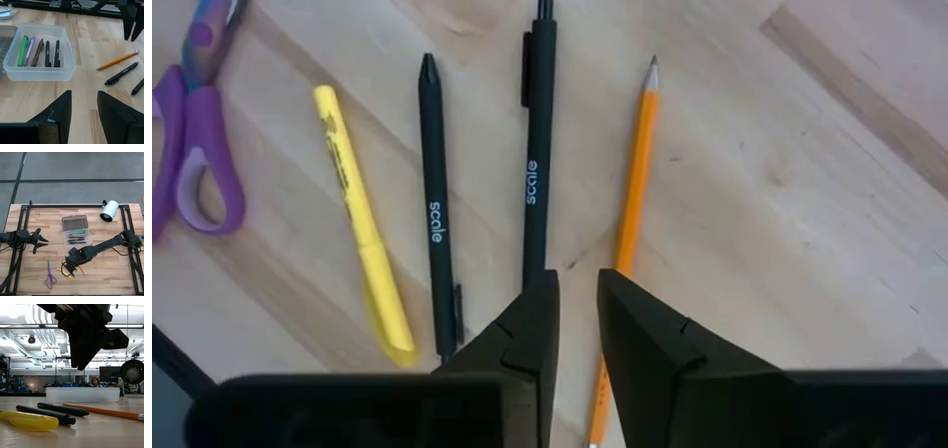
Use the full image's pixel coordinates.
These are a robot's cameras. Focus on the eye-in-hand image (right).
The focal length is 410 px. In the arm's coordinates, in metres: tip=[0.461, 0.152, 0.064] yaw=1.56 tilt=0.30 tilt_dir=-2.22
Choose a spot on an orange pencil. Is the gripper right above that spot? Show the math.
Orange pencil: at (632, 187)
Where the gripper would land: (611, 236)
Offset right in the image ≈ 0.008 m
Offset up in the image ≈ 0.022 m
Image right, in the arm's axes = (cos(yaw), sin(yaw)) = (cos(1.56), sin(1.56)) = (0.011, 1.000)
Image up, in the arm's axes = (-sin(yaw), cos(yaw)) = (-1.000, 0.011)
Move = offset right · image right + offset up · image up = 0.008 · (0.011, 1.000) + 0.022 · (-1.000, 0.011) = (-0.022, 0.008) m
Goal = tip + move = (0.461, 0.152) + (-0.022, 0.008) = (0.439, 0.160) m
Distance to move = √((-0.022)² + 0.008²) = 0.023 m
Lined up (within 0.02 m)? 0.023 ≥ 0.02, so no
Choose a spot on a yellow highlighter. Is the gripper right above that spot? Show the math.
Yellow highlighter: at (365, 236)
Where the gripper would land: (611, 236)
Offset right in the image ≈ -0.114 m
Offset up in the image ≈ -0.003 m
Image right, in the arm's axes = (cos(yaw), sin(yaw)) = (cos(1.56), sin(1.56)) = (0.011, 1.000)
Image up, in the arm's axes = (-sin(yaw), cos(yaw)) = (-1.000, 0.011)
Move = offset right · image right + offset up · image up = -0.114 · (0.011, 1.000) + (-0.003) · (-1.000, 0.011) = (0.002, -0.114) m
Goal = tip + move = (0.461, 0.152) + (0.002, -0.114) = (0.463, 0.038) m
Distance to move = √(0.002² + (-0.114)²) = 0.114 m
Lined up (within 0.02 m)? 0.114 ≥ 0.02, so no
